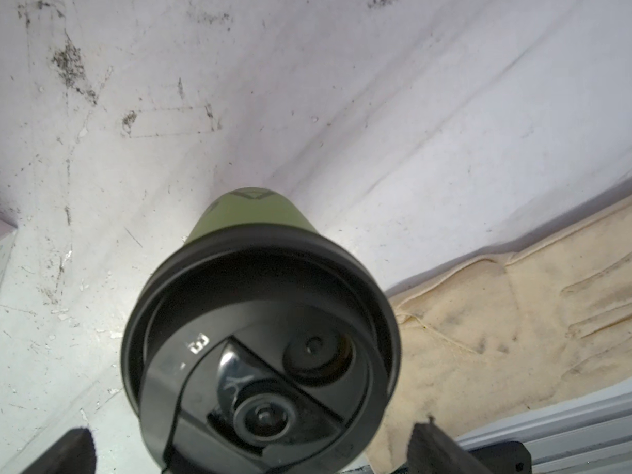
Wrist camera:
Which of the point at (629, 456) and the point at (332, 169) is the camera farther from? the point at (629, 456)
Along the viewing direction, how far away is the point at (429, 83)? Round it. roughly 8 in
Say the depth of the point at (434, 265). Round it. roughly 9 in
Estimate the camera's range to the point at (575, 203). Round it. roughly 10 in
